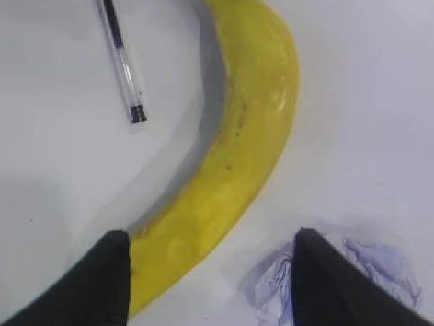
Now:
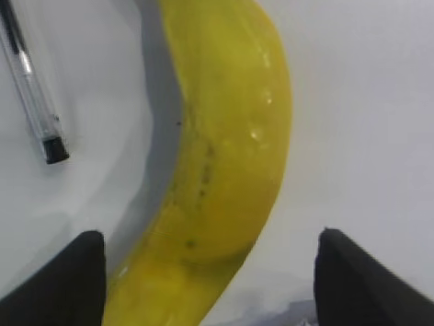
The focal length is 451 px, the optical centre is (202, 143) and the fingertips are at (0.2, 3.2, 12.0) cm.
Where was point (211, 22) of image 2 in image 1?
[248, 26]
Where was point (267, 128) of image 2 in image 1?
[281, 94]
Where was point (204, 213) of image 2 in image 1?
[238, 147]
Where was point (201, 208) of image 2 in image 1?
[237, 144]
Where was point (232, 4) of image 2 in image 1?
[262, 15]
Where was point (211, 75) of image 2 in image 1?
[247, 60]
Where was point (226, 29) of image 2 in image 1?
[258, 31]
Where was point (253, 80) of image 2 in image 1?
[274, 63]
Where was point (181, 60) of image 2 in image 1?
[227, 51]
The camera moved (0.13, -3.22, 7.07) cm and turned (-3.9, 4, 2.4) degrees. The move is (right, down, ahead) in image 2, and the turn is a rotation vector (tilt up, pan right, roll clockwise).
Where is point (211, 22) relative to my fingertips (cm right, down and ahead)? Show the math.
Match in image 1: (248, 26)
Lens distortion: small
Without the rotation = (248, 26) rotated by (3.9, -4, -2.4) degrees = (211, -8)
Shift in y = -8 - 22 = -30 px
Pixels from centre = -8 - 143 = -151 px
Depth = (focal length * move down - pixels from centre * move ahead) / shift = (451 * (-3.22) - (-151) * 7.07) / (-30) = (-1452.22 - (-1067.57)) / (-30) = -384.65 / (-30) = 12.8 cm
Right of the camera = (x - centre x) * depth / focal length = (211 - 202) * 12.8 / 451 = 0.3 cm
Down from the camera = (y - centre y) * depth / focal length = (22 - 143) * 12.8 / 451 = -3.4 cm
Offset = (right, down, depth) - fingertips = (0.3, -3.4, 12.8) - (0.2, 3.2, 12.0) = (0.1, -6.6, 0.8) cm
Would the fingertips close on that exact spot? no
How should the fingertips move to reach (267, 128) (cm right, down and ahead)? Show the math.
Match in image 1: (281, 94)
Lens distortion: small
Without the rotation = (281, 94) rotated by (3.9, -4, -2.4) degrees = (247, 61)
Shift in y = 61 - 128 = -67 px
Pixels from centre = 61 - 143 = -82 px
Depth = (focal length * move down - pixels from centre * move ahead) / shift = (451 * (-3.22) - (-82) * 7.07) / (-67) = (-1452.22 - (-579.74)) / (-67) = -872.48 / (-67) = 13.0 cm
Right of the camera = (x - centre x) * depth / focal length = (267 - 202) * 13.0 / 451 = 1.9 cm
Down from the camera = (y - centre y) * depth / focal length = (128 - 143) * 13.0 / 451 = -0.4 cm
Offset = (right, down, depth) - fingertips = (1.9, -0.4, 13.0) - (0.2, 3.2, 12.0) = (1.7, -3.6, 1.0) cm
Would the fingertips close on that exact spot? no
